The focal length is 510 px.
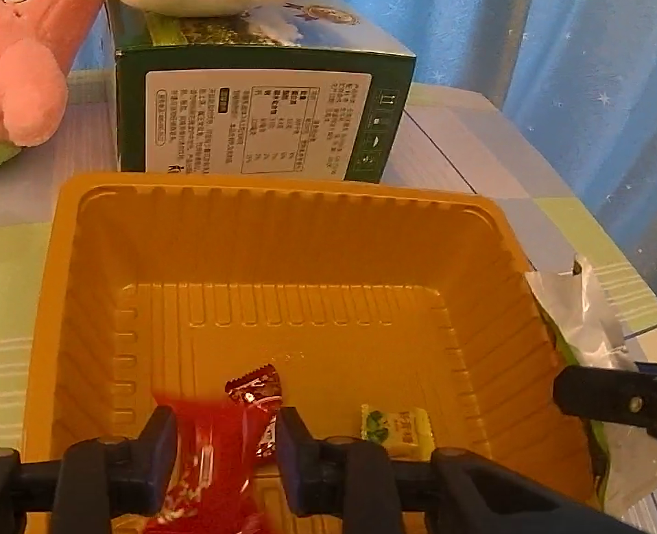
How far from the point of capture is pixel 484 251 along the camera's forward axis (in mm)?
323

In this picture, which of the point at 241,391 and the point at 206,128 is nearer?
the point at 241,391

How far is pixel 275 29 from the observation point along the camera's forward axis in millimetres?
310

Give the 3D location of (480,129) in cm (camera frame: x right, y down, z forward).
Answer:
(18.3, -16.1, 57.4)

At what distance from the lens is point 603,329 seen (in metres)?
0.183

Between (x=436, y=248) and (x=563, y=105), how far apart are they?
0.572 metres

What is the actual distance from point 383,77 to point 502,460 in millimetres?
257

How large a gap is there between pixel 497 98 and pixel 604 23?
9.40 inches

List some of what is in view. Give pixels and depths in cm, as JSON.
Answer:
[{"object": "yellow tray", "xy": [78, 285], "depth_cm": 22.0}, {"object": "red snack packet", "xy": [204, 477], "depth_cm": 21.8}]

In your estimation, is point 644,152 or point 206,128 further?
point 644,152

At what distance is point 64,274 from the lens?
0.685ft

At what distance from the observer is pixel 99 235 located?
0.843 ft

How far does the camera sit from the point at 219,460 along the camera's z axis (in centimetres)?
22.5

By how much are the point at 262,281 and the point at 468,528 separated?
0.256m

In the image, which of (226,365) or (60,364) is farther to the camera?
(226,365)

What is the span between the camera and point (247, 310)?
30.2 cm

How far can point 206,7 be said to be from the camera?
28.5 cm

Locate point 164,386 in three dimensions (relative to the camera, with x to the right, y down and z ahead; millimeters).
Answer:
(-85, 63, 255)
